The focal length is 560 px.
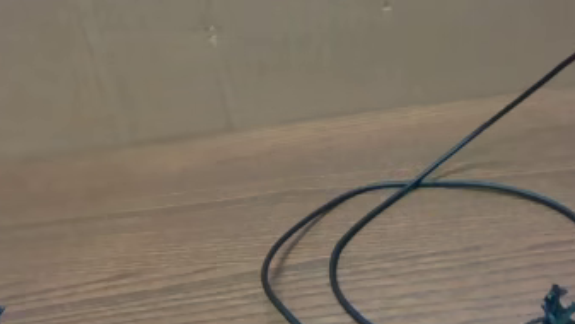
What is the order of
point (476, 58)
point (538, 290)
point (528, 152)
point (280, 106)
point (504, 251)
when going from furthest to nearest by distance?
1. point (280, 106)
2. point (476, 58)
3. point (528, 152)
4. point (504, 251)
5. point (538, 290)

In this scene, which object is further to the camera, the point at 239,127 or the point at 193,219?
the point at 239,127

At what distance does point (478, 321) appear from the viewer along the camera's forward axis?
33.2 centimetres

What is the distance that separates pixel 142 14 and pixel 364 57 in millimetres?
251

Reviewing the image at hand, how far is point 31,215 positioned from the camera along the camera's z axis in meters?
0.570

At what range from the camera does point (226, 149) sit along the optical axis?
61.4 centimetres

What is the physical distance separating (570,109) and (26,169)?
24.32 inches

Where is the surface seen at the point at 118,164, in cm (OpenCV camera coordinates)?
(-19.8, 0.3, 64.0)

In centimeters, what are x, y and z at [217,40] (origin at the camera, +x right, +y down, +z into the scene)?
(-7.9, -13.7, 61.2)

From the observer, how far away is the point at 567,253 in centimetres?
36.8

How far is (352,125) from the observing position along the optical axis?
23.64 inches

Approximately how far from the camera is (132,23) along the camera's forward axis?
0.615 m

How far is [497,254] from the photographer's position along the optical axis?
0.379 m

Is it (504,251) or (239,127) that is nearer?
(504,251)

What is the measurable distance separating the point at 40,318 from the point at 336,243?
0.232m

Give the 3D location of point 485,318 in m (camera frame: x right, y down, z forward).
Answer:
(0.116, 0.092, 0.334)

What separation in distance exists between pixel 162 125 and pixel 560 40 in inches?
17.64

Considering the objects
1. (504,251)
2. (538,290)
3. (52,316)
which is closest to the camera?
(538,290)

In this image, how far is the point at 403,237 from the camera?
41.6 cm

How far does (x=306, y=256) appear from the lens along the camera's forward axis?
0.418 meters

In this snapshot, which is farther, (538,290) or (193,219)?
(193,219)

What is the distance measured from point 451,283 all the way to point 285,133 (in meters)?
0.298

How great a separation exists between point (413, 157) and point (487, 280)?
0.570ft
